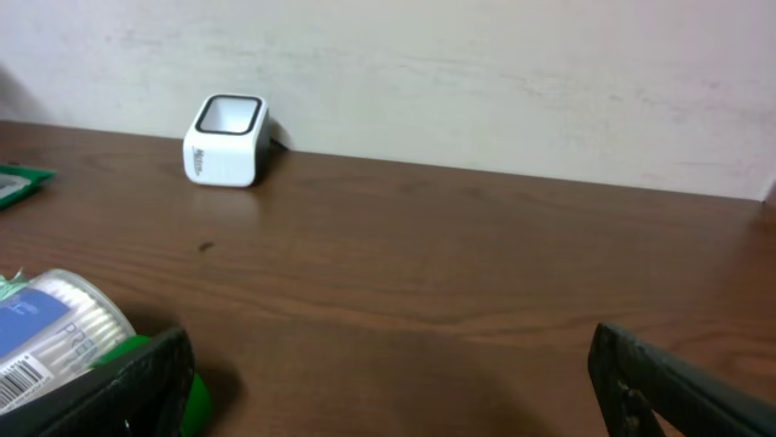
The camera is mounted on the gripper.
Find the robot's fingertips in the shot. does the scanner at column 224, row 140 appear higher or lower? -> Higher.
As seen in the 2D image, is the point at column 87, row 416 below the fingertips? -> Yes.
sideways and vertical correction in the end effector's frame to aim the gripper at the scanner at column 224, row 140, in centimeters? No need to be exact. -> Left: 20 cm, down: 4 cm.
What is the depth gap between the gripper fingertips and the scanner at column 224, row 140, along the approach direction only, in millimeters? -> 401 mm.
